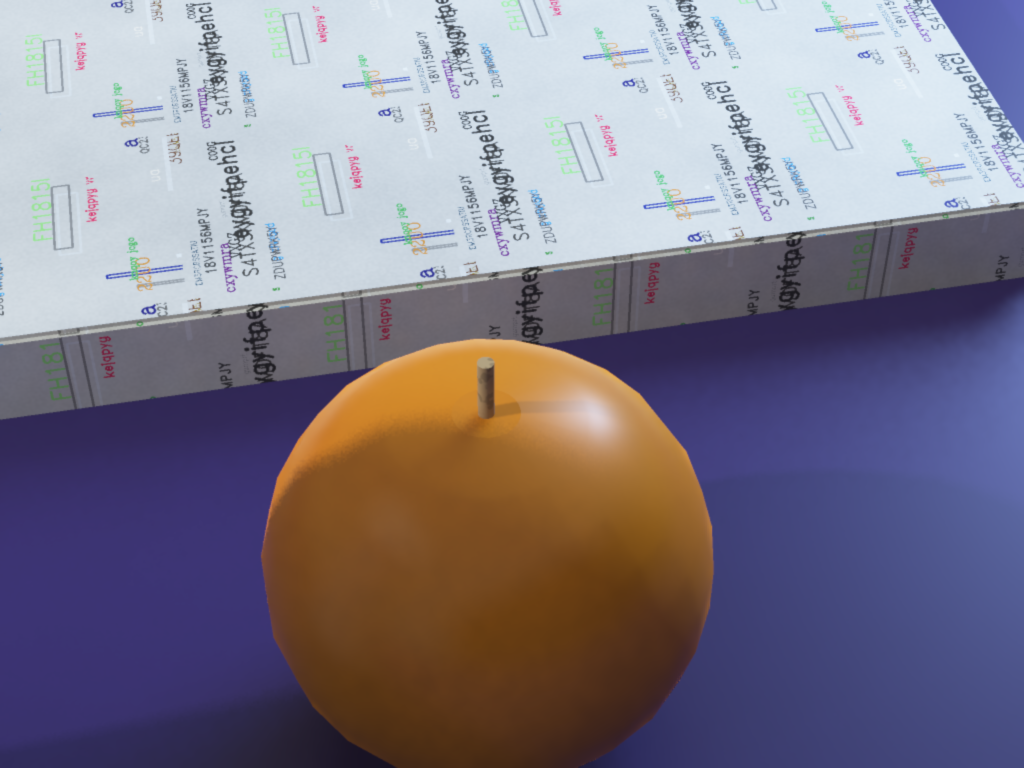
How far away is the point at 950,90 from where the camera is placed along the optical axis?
420 mm

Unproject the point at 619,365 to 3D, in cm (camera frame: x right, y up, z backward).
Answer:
(2.2, 0.4, -38.7)

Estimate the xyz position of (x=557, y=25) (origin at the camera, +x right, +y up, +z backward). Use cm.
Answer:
(1.0, 8.1, -43.8)

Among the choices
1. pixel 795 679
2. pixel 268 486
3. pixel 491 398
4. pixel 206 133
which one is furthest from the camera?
pixel 206 133

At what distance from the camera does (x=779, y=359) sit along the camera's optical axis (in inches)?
15.28

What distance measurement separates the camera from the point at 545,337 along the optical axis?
1.280 feet

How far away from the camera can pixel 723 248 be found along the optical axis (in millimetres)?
383

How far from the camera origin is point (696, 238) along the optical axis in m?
0.384

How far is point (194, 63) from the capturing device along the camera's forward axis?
1.403ft

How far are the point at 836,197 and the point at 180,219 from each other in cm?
13.3

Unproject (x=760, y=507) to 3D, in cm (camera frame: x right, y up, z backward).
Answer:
(4.6, -2.3, -35.9)

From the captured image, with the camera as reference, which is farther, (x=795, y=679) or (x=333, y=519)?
(x=795, y=679)

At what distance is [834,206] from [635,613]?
0.140m

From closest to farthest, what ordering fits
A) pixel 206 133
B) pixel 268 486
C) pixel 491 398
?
pixel 491 398 → pixel 268 486 → pixel 206 133

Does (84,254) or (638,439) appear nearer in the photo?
(638,439)

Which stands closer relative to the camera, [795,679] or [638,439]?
[638,439]

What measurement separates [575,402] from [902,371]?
119mm

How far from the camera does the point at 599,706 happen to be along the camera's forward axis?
28.2 cm

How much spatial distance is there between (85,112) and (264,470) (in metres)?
0.100

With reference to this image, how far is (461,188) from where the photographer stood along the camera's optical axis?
396 millimetres

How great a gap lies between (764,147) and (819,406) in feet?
0.200

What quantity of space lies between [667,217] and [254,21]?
0.375 feet

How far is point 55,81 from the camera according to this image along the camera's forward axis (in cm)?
42.3
